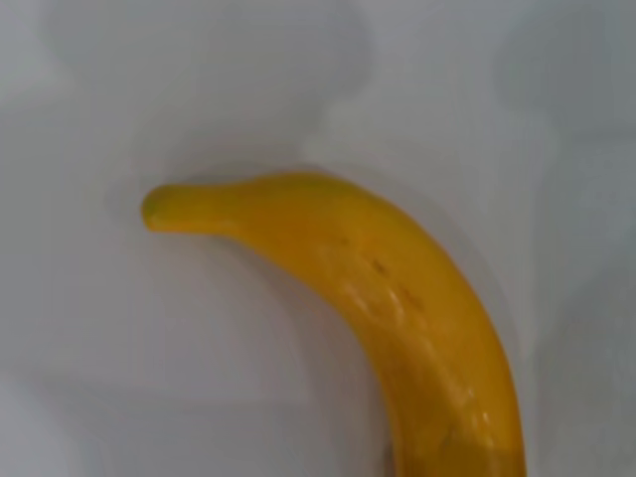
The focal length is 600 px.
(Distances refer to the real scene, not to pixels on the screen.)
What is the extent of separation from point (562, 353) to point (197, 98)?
128mm

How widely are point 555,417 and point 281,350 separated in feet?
0.275

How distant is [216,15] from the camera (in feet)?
0.537

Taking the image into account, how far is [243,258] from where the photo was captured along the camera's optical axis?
16.7 centimetres

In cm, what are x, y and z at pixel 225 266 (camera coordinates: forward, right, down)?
(16.6, -2.4, 0.7)

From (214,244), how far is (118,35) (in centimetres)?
6.0

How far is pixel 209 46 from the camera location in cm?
16.4

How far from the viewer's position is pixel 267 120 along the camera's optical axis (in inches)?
6.54

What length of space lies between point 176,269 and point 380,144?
0.066m

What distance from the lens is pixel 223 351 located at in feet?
0.546

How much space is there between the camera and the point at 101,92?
0.524 ft

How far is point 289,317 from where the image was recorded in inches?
6.64

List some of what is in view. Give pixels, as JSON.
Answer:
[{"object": "banana", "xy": [397, 288]}]

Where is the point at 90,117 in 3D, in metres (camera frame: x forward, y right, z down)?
(0.160, -0.058, -0.032)

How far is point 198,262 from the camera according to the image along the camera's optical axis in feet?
0.541
